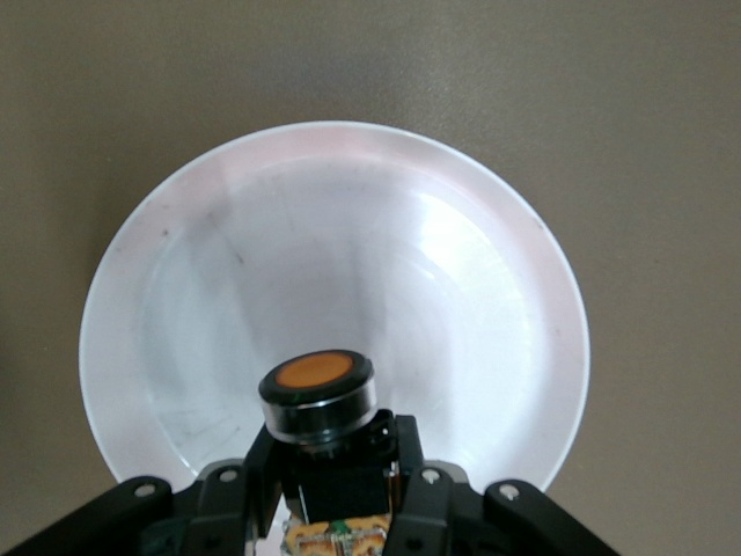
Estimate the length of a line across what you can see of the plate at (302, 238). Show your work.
Actual size ≈ 17.6 cm
Edge pixels: (86, 305), (583, 307)
Apparent size = √((583 − 86)² + (307 − 305)²) = 497 px
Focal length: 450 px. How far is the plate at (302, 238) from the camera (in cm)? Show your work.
Distance = focal length × actual size ÷ apparent size = 450 × 17.6 ÷ 497 = 15.9 cm
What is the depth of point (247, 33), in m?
0.149
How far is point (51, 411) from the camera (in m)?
0.176
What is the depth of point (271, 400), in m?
0.124
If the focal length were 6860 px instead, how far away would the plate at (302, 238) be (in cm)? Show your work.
Distance = focal length × actual size ÷ apparent size = 6860 × 17.6 ÷ 497 = 242.9 cm
